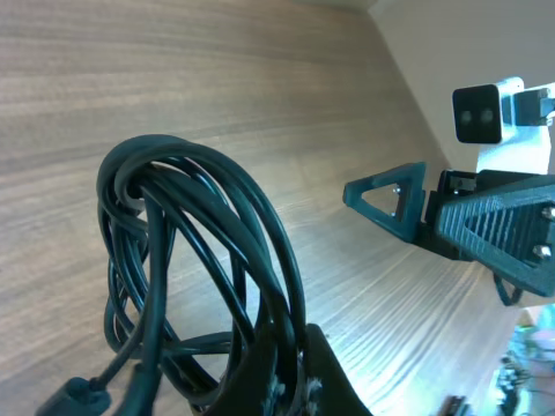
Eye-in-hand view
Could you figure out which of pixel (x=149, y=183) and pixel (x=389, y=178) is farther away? pixel (x=389, y=178)
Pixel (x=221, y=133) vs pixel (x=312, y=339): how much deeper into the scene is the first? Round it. 40 centimeters
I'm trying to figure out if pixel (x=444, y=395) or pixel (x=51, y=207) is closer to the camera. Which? pixel (x=51, y=207)
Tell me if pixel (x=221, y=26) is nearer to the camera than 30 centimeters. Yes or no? no
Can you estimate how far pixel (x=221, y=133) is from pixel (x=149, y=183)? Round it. 39 centimeters
